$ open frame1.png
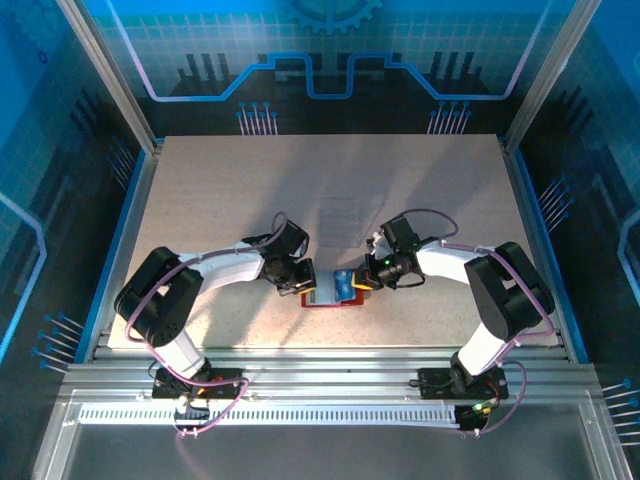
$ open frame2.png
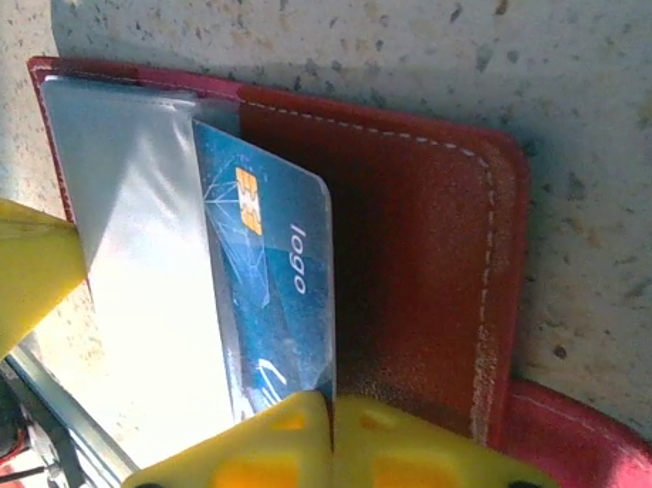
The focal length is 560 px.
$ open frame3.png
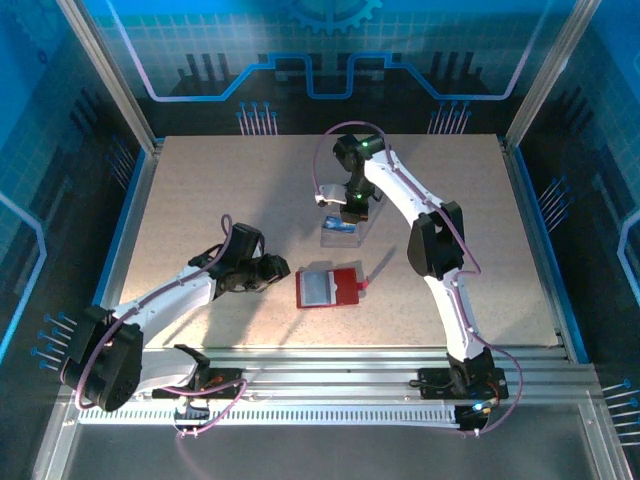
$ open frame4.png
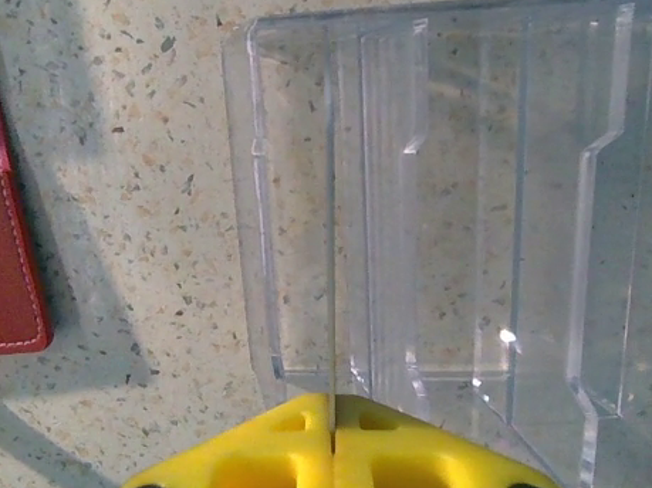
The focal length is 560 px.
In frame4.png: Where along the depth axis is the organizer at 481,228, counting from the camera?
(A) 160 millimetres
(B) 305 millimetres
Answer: A
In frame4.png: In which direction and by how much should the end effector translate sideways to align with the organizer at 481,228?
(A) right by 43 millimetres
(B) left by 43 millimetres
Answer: A
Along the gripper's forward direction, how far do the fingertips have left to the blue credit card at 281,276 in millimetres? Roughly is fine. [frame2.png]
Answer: 14 millimetres
